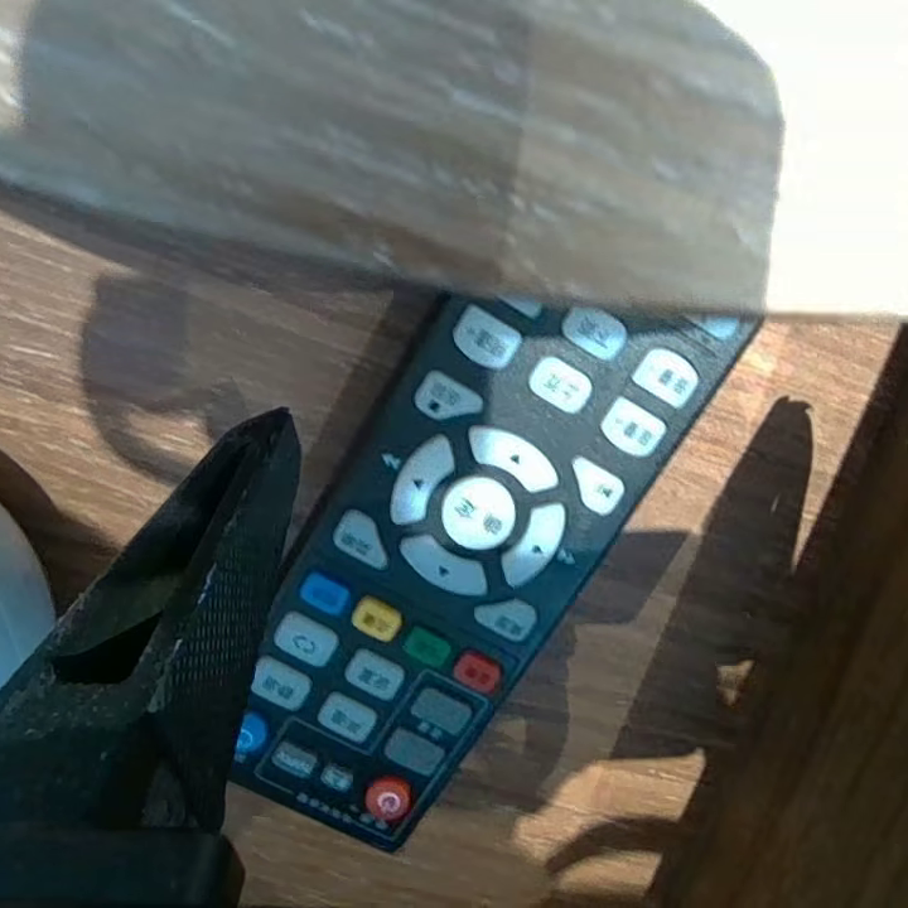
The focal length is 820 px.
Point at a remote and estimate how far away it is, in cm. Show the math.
Location: (547, 399)
Opposite edges: (353, 454), (571, 602)
Size in the image = √((571 - 353)² + (602 - 454)²) = 263 px
True size ≈ 4.6 cm
Depth = focal length × true size / size in the image = 820 × 4.6 / 263 = 14.3 cm
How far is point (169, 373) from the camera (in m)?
0.150
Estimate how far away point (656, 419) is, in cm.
13.7
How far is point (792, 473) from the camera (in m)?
0.159
